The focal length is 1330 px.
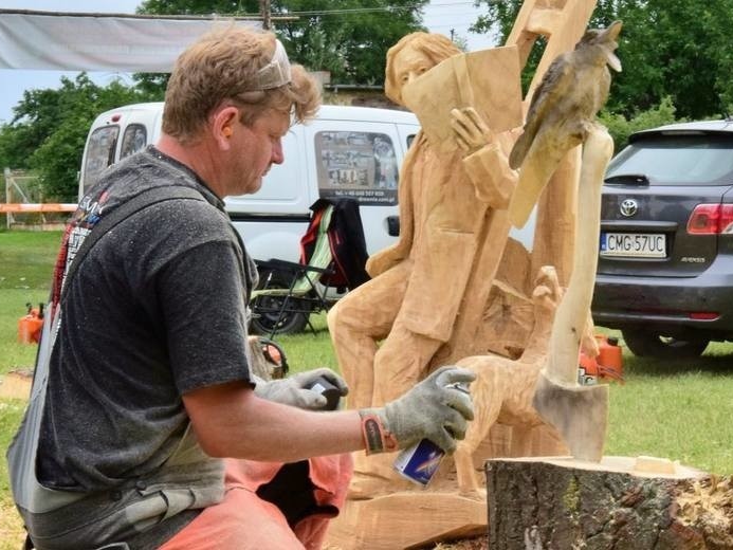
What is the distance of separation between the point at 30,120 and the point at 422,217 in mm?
41745

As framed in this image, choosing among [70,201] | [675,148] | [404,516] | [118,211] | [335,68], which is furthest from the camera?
[335,68]

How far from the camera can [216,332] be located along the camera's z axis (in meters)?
2.52

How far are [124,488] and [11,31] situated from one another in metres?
14.1

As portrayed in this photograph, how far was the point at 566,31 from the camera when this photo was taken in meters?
4.69

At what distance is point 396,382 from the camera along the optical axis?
4765 mm

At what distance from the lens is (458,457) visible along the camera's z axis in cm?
464

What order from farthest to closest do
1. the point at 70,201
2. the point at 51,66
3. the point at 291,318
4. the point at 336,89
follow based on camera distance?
the point at 336,89
the point at 70,201
the point at 51,66
the point at 291,318

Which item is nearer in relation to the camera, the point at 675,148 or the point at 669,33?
the point at 675,148

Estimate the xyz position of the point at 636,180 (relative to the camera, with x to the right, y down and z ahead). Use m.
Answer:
(1.74, -0.61, 8.57)

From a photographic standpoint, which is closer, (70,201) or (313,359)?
(313,359)

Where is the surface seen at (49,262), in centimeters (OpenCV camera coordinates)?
(-475, -18, 1993)

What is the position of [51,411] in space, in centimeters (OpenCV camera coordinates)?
(-62, 27, 263)

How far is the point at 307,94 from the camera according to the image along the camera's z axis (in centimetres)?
277

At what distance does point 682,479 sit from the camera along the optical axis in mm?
3532

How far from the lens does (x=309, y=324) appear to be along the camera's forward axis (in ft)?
37.4

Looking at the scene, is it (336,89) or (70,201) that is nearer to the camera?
(70,201)

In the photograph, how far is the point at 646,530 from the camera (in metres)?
3.55

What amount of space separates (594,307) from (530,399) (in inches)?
162

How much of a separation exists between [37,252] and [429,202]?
18.0 metres

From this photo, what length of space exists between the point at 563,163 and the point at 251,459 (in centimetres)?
245

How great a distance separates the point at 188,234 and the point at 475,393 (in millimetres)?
2110

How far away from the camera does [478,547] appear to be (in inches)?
187
